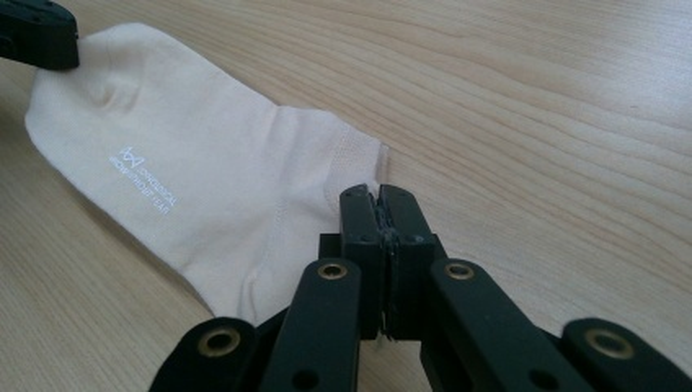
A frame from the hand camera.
Input: Does pixel column 271, row 301 lie farther from the camera than the sock at pixel column 188, row 178? (yes/no)
Output: no
Input: What's the distance from my viewpoint to pixel column 51, row 260? In mm, please. No need to be exact.
Output: 163
Input: Let me know the depth of pixel column 304, row 85. In mm, please. No need to be exact.
Output: 194
Input: How long would a straight line from pixel column 51, row 260 to the sock at pixel column 188, row 178 be? In mm, please. No need to be exact.
Output: 75
